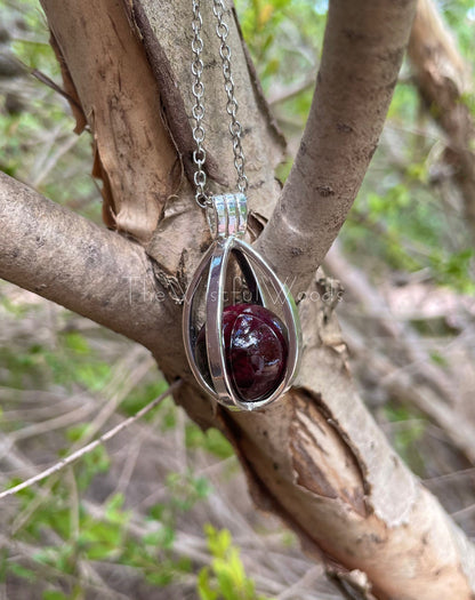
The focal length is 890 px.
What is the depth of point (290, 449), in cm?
17.5
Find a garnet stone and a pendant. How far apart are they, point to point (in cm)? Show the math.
Garnet stone: at (250, 350), depth ≈ 15.6 cm
Pendant: at (244, 326), depth ≈ 15.7 cm
Difference in the image plane ≈ 0.4 cm
Depth difference = 15.7 - 15.6 = 0.1 cm
Straight-line distance = √(difference in the image plane² + depth difference²) = √(0.4² + 0.1²) = 0.4 cm
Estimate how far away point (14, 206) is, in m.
0.142
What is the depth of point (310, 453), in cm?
17.6
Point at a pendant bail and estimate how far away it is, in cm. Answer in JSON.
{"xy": [227, 215], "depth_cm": 15.6}
